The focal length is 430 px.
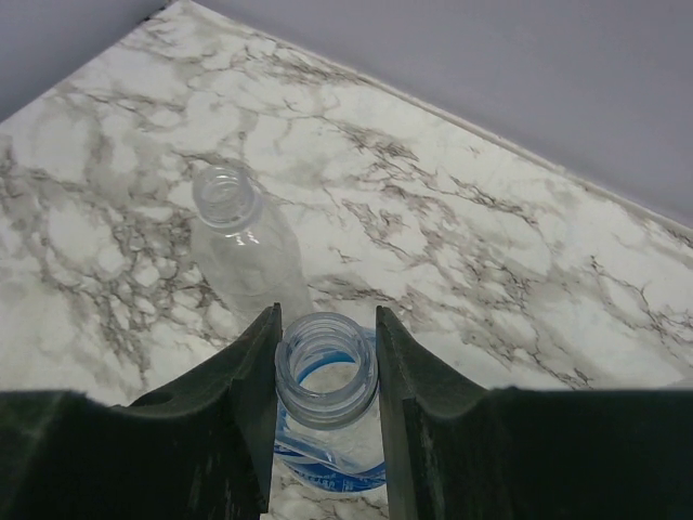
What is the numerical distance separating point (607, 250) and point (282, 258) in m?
0.353

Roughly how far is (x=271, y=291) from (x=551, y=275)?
293mm

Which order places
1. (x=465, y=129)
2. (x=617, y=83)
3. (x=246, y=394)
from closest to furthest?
1. (x=246, y=394)
2. (x=617, y=83)
3. (x=465, y=129)

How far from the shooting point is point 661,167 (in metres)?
0.419

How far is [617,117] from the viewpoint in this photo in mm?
407

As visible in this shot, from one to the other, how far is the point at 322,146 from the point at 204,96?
16.9 cm

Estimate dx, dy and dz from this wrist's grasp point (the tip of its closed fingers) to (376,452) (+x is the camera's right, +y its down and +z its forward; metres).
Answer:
(0.016, 0.050, 0.006)

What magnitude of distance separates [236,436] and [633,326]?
0.421m

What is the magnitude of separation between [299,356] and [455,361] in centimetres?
27.0

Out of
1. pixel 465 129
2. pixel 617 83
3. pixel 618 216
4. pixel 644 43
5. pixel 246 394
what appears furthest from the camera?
pixel 465 129

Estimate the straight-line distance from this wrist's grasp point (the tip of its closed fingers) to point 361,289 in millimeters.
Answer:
255

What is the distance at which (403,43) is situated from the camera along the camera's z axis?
0.483 metres

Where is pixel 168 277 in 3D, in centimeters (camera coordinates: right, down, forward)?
(-17.5, 1.4, 40.8)

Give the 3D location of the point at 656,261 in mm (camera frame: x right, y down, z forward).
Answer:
(308, -1, 421)

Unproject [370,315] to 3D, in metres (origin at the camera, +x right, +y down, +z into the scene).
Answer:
(0.019, 0.048, 0.392)

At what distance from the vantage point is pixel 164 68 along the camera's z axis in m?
0.543

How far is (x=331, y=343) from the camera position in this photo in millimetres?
133

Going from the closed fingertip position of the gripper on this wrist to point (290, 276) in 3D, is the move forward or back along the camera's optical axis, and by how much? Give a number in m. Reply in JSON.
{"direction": "forward", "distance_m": 0.105}

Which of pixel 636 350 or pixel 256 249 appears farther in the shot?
pixel 636 350

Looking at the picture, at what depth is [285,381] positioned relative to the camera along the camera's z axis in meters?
0.124

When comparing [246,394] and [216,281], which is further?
[216,281]

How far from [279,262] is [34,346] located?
29.1 centimetres

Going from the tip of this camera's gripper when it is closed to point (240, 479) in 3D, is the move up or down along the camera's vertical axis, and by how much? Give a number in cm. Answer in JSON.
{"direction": "down", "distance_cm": 2.4}

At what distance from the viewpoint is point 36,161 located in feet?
1.546

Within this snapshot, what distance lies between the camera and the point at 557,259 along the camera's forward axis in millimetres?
420

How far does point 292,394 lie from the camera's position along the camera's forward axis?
0.405 ft
